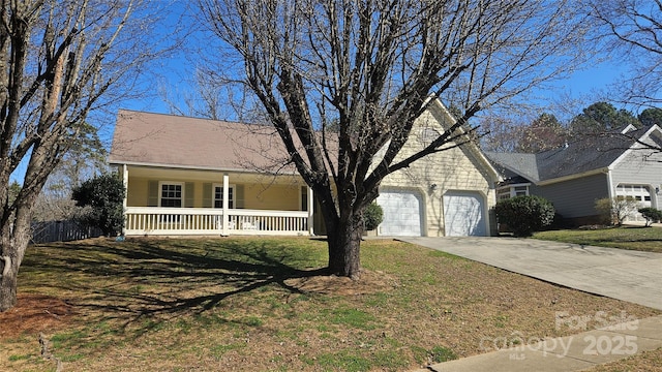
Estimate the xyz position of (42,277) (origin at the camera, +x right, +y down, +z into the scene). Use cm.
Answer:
(-622, 198, 970)

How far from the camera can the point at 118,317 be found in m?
7.41

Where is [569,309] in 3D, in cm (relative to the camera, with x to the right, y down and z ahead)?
(478, 248, 901)

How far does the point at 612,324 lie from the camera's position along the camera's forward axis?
801 cm

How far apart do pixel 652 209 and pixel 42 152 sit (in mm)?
25593

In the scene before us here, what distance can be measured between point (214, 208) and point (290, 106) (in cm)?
1006

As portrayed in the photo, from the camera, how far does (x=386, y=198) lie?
19562 mm

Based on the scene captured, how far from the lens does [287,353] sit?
6363mm

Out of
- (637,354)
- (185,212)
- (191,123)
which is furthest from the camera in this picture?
(191,123)

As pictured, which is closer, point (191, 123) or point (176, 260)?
point (176, 260)

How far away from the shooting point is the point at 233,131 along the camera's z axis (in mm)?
20141

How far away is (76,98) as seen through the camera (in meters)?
8.49

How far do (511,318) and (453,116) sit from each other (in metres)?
4.54

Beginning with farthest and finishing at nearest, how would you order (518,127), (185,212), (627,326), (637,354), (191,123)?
(191,123) > (185,212) > (518,127) > (627,326) > (637,354)

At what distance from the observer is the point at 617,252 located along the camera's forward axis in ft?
49.8

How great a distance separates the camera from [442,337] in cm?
730

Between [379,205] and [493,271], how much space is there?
24.4 feet

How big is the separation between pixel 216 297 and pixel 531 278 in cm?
790

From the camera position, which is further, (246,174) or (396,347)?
(246,174)

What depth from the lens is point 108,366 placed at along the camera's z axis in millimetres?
5730

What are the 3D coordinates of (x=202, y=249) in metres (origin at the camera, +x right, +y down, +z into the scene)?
(-3.96, 1.96, 13.83)

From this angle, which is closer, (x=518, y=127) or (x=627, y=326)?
(x=627, y=326)

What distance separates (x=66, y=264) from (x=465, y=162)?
659 inches
